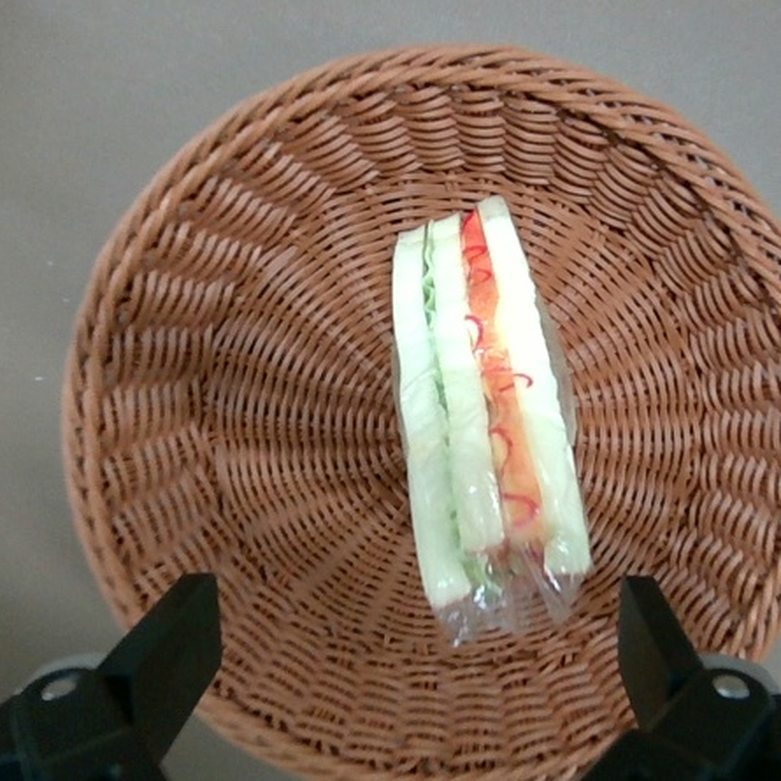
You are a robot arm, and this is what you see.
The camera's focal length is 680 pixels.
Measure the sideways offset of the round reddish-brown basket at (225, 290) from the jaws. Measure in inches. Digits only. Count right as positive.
-3.5
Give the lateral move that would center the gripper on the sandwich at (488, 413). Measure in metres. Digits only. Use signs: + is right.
0.017
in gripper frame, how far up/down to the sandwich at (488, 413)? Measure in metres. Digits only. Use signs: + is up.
0.030
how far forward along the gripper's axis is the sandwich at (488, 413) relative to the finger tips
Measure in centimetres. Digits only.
5.5
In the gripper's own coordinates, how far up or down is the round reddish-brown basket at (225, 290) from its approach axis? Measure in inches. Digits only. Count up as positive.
2.5
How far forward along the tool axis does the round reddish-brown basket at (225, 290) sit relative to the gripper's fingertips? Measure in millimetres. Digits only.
129
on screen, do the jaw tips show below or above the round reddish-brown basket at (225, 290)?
below
